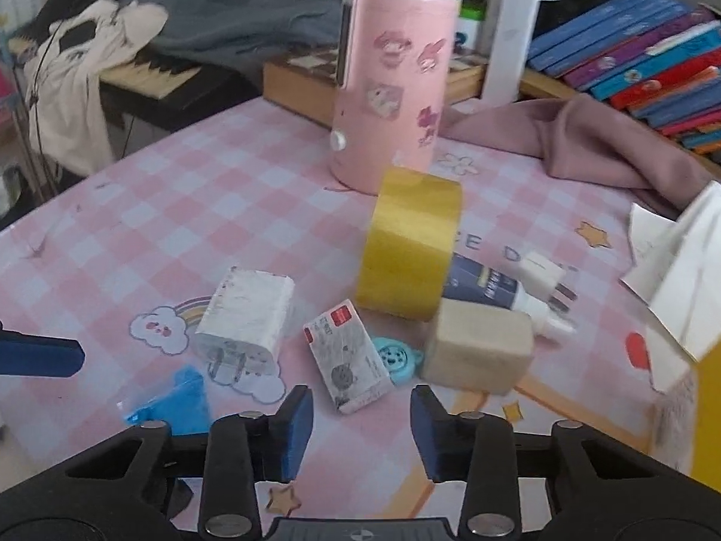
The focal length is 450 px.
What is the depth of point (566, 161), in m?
0.399
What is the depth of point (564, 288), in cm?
27.0
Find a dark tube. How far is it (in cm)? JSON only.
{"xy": [485, 283], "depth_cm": 24.8}
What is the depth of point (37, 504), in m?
0.049
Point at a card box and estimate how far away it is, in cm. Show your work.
Position in the image: (347, 363)
Opposite edges: (319, 372), (373, 343)
Size in the image = sqrt((373 - 319)**2 + (372 - 343)**2) = 61 px
True size ~ 3.1 cm
Distance from the camera = focal length * true size / size in the image = 450 * 3.1 / 61 = 22.9 cm
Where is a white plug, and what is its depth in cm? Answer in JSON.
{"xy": [543, 271], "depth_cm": 27.1}
